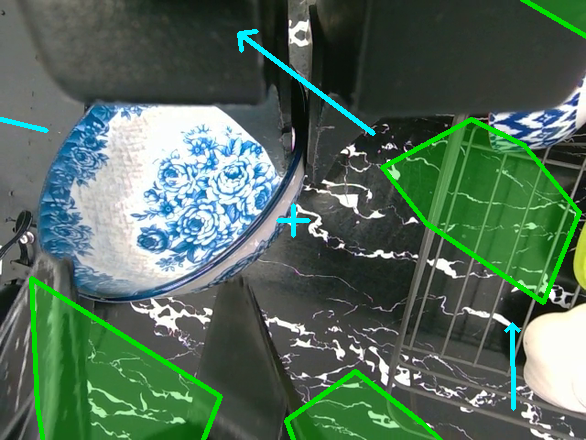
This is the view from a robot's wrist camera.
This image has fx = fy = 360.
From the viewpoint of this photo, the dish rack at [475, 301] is 34 centimetres away.
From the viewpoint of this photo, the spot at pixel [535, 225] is 32 centimetres away.
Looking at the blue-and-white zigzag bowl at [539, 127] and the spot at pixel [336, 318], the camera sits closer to the blue-and-white zigzag bowl at [539, 127].
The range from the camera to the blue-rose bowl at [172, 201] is 15 centimetres.
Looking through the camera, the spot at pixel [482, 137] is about 32 centimetres away.
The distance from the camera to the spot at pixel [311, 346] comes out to 38 centimetres.
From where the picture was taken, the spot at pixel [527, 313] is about 33 centimetres away.
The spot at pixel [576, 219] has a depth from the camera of 31 centimetres.
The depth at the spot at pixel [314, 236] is 36 centimetres.
